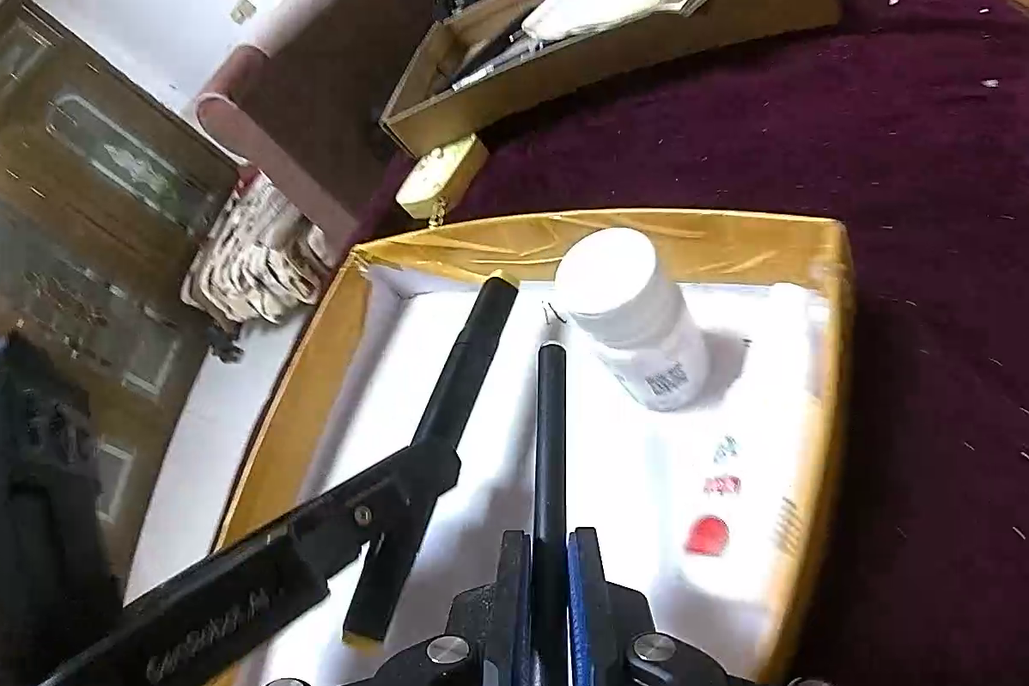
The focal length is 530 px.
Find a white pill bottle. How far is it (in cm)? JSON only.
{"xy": [635, 326], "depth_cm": 13.9}
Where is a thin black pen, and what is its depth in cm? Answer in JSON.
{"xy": [551, 451], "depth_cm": 13.8}
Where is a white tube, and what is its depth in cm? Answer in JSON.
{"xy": [716, 493], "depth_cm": 13.1}
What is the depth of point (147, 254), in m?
2.263
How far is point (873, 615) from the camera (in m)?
0.118
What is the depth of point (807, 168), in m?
0.187
